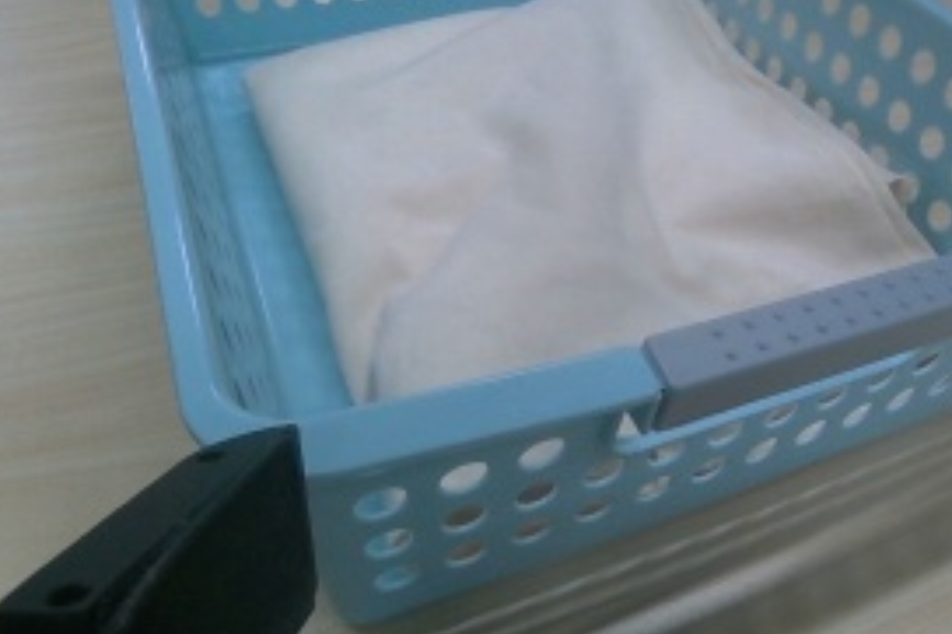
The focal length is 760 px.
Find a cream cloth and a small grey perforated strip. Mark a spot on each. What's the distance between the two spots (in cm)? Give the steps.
Cream cloth: at (568, 187), depth: about 21.5 cm
Small grey perforated strip: at (740, 359), depth: about 12.1 cm
Gap in the image plane: about 6.1 cm
Depth gap = 21.5 - 12.1 = 9.4 cm
Total distance = sqrt(gap in the image plane^2 + depth gap^2) = sqrt(6.1^2 + 9.4^2) = 11.2 cm
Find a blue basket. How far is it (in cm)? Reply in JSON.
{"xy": [477, 478], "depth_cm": 14.3}
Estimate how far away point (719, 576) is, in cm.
19.1
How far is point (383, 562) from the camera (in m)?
0.150
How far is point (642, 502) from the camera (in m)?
0.180
